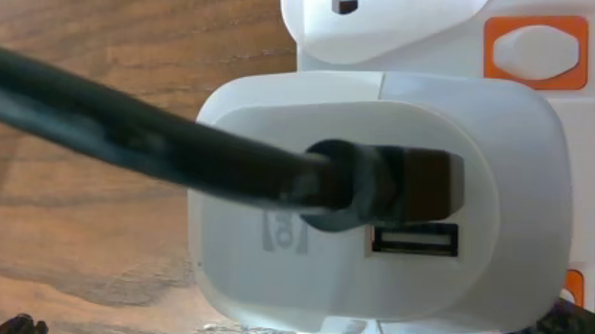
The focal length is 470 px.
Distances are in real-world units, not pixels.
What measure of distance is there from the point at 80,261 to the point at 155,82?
0.073m

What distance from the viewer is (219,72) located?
15.0 cm

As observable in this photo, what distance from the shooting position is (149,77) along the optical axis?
158 millimetres

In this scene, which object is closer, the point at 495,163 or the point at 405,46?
the point at 495,163

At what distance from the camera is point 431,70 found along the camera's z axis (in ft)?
0.344

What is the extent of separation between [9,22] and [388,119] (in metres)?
0.173

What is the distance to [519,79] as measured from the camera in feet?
0.335

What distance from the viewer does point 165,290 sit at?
15.7 cm

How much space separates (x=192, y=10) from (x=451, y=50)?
88mm

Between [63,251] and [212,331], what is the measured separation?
0.068 metres

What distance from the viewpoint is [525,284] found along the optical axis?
7.4 centimetres

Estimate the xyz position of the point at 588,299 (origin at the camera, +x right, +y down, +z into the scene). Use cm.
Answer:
(6.2, 2.9, 10.5)

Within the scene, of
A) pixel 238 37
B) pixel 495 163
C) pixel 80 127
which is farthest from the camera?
pixel 238 37

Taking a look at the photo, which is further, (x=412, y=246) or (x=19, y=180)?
(x=19, y=180)

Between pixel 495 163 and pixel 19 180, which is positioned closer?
pixel 495 163

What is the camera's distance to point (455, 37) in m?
0.103

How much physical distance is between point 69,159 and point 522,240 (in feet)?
0.506

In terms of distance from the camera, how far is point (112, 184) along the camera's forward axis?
0.163 meters

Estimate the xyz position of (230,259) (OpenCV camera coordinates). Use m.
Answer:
(-0.012, 0.017, 0.086)

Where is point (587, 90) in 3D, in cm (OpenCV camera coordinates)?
(6.1, -1.6, 10.3)

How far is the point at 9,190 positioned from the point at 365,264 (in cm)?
16.2

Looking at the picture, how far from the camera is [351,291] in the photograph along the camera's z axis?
0.079 metres

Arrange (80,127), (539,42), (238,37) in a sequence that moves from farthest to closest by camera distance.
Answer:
(238,37) > (539,42) > (80,127)
